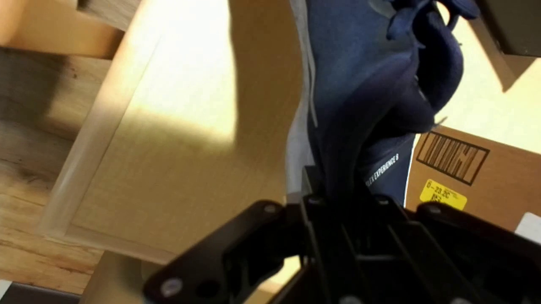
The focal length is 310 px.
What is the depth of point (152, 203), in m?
0.299
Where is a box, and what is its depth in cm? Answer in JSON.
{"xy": [474, 173], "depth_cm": 30.4}
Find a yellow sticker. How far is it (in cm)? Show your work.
Location: (436, 192)
Edges: (423, 188), (462, 208)
Apparent size = √((462 - 423)² + (208 - 188)²) = 44 px
Physical size ≈ 4.6 cm
Depth = focal length · physical size / apparent size = 310 · 4.6 / 44 = 32.4 cm
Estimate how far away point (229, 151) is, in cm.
30.6
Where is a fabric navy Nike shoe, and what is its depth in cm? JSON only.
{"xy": [352, 116], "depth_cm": 11.7}
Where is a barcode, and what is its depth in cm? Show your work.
Location: (457, 157)
Edges: (444, 173), (458, 140)
Apparent size = √((458 - 444)² + (173 - 140)²) = 36 px
Physical size ≈ 3.8 cm
Depth = focal length · physical size / apparent size = 310 · 3.8 / 36 = 32.7 cm
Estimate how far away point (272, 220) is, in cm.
11.3
